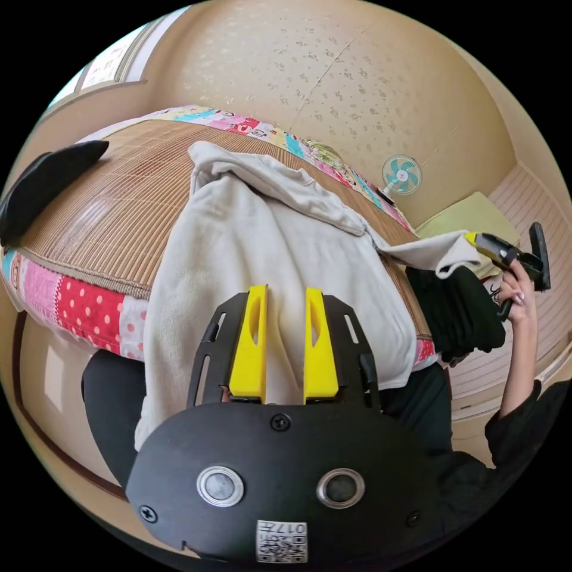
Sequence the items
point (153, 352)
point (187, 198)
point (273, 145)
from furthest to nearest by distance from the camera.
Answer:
point (273, 145), point (187, 198), point (153, 352)

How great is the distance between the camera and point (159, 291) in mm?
110

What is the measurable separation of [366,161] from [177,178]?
155.2 cm

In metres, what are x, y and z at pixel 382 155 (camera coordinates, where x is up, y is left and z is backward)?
(1.175, -0.800, -1.030)

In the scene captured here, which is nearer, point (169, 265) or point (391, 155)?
point (169, 265)

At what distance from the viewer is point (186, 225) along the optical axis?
0.492ft

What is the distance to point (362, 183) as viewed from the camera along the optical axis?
105.4cm

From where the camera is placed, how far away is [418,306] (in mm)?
390

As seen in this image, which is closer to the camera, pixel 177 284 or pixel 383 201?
pixel 177 284

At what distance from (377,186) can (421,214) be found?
708 millimetres

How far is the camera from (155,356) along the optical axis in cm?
8.7

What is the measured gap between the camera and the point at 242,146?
42.5 cm

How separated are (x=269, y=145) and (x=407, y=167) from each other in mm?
1128

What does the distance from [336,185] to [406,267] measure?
446mm

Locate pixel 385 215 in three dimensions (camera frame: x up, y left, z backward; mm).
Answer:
(415, -525, -782)

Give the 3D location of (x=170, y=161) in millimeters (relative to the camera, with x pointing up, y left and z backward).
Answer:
(278, 254, -238)

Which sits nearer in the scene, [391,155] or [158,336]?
[158,336]

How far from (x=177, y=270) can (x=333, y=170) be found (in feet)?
3.54

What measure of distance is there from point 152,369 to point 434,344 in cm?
57.3

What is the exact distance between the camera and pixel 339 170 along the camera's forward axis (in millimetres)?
894

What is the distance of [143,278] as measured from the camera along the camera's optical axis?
0.405ft

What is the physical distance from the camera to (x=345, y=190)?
65.2cm

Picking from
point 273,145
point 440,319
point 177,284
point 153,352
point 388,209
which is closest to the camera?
point 153,352
